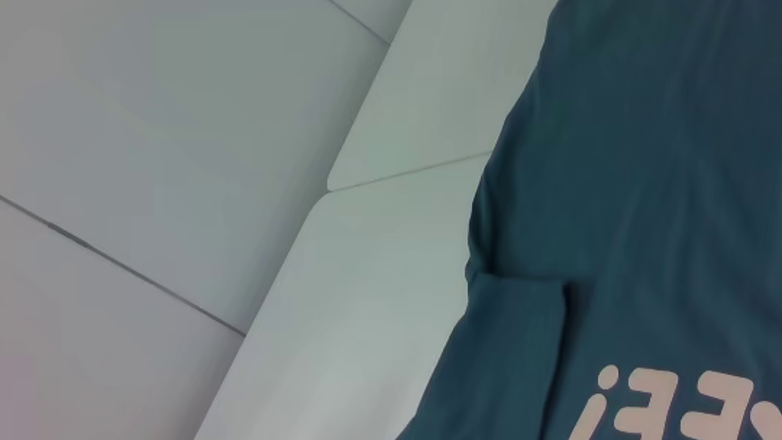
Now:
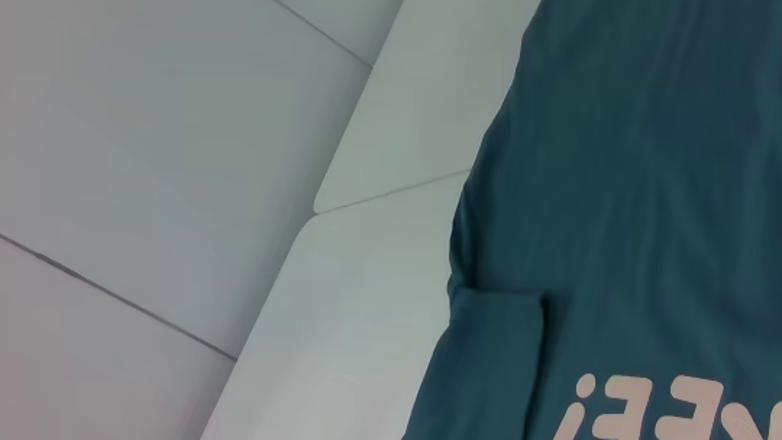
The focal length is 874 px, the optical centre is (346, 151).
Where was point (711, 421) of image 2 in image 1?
[740, 419]
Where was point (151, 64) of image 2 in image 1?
[167, 34]
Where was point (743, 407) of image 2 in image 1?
[774, 406]
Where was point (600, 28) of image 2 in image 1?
[630, 12]
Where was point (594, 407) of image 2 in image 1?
[616, 399]
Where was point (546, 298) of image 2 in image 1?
[569, 287]
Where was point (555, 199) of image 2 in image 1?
[579, 185]
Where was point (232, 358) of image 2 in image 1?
[241, 333]
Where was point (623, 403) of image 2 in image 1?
[647, 396]
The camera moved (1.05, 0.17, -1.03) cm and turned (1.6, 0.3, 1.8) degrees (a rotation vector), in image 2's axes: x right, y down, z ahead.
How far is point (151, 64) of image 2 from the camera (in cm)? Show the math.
In image 1: (167, 34)
Lens distortion: small
With the camera's turn undone = (167, 34) rotated by (-1.6, -0.3, -1.8) degrees = (160, 64)
Disparity in x = 160 - 151 = 9 px, too small to triangulate
Depth ~ 97.3 cm
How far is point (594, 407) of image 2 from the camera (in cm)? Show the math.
In image 1: (616, 399)
Lens distortion: small
With the camera's turn undone = (616, 399) rotated by (-1.6, -0.3, -1.8) degrees = (621, 417)
Disparity in x = 621 - 594 = 27 px
Pixels from centre = 621 - 346 = 275 px
Depth = (focal length * move right - pixels from centre * move ahead) / disparity = (874 * 1.05 - 275 * (-1.03)) / 27 = (917.7 - (-283.25)) / 27 = 1200.95 / 27 = 44.5 cm
